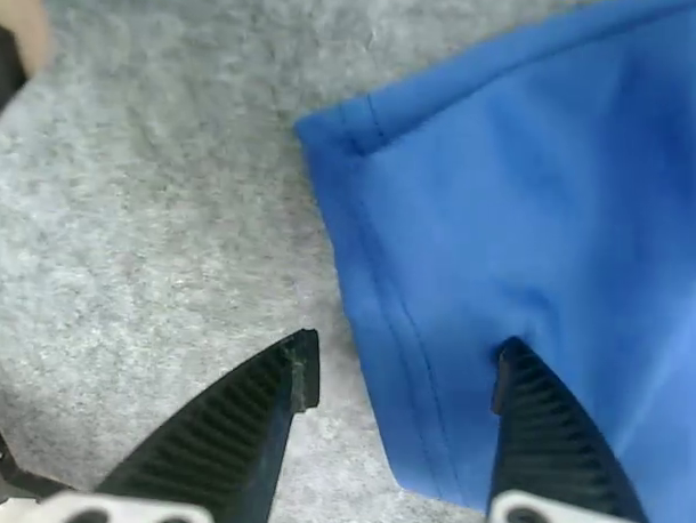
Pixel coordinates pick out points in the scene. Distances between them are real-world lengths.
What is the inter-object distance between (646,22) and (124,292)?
0.451ft

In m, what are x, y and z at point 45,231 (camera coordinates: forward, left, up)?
(0.132, 0.077, 0.008)

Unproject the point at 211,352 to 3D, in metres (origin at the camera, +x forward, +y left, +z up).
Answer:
(0.149, 0.039, -0.026)

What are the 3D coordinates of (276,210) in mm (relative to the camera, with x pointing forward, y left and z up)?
(126, 17, 12)

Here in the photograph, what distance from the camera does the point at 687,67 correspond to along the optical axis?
0.104 meters

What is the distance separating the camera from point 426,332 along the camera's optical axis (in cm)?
12.7

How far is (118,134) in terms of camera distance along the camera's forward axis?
119 millimetres

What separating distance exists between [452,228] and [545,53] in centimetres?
4.1

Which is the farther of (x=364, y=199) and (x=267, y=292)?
(x=267, y=292)

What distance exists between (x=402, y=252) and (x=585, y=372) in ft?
0.189

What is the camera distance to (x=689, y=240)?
118 millimetres

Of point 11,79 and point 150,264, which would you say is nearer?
point 11,79

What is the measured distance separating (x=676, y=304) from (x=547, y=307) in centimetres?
3.1

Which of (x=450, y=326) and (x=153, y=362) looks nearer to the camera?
(x=450, y=326)

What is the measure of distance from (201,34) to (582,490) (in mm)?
109

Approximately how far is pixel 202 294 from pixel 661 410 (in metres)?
0.125

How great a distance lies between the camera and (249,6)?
0.342 ft

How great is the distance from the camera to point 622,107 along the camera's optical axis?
0.359 feet

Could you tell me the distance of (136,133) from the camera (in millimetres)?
118

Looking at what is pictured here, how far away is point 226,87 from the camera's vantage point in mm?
112

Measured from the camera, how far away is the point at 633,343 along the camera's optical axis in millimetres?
130
